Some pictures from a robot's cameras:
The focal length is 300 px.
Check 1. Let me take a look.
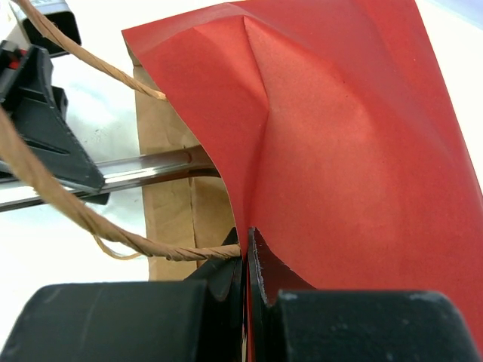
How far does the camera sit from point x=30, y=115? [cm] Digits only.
21.6
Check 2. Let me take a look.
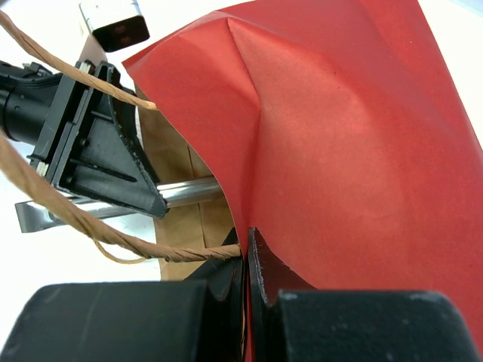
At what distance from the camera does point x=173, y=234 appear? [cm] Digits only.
28.6
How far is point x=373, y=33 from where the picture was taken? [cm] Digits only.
28.4
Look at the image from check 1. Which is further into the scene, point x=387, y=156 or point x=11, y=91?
point x=387, y=156
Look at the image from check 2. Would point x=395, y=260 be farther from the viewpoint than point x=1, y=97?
Yes
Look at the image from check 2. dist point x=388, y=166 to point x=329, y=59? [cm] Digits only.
10.7
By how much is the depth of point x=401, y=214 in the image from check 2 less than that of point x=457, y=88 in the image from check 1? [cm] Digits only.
11.3
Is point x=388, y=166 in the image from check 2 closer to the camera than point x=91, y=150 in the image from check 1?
Yes
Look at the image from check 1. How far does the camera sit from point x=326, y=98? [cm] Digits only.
26.1
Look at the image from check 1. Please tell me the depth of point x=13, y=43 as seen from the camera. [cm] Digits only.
21.8
